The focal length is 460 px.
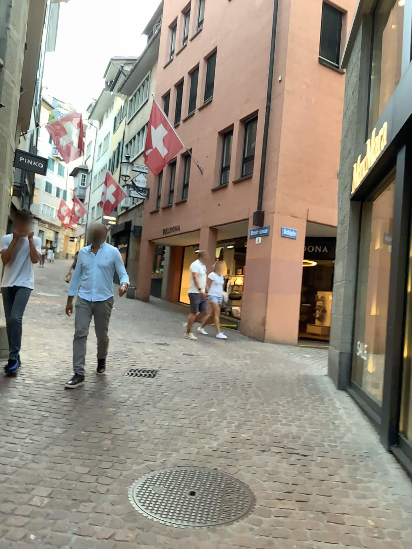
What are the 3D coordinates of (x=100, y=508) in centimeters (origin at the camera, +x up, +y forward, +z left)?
(-127, 243, 55)

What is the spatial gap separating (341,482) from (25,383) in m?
3.16

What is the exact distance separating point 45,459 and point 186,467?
3.03 ft

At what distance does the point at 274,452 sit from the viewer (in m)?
3.36

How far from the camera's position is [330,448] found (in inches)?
138

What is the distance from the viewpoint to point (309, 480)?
2.92 m

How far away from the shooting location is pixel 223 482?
2820mm

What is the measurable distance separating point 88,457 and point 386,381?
2.26 metres

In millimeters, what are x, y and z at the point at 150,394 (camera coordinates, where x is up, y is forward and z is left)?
(-1289, 4676, 562)

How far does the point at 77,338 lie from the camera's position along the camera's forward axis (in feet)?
15.5

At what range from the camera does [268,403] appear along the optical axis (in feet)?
15.5

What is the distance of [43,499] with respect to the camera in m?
2.47

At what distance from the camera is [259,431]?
383 cm

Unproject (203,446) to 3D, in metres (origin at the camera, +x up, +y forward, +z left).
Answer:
(-1.32, 3.40, 0.01)

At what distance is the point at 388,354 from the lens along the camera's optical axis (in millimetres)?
3463
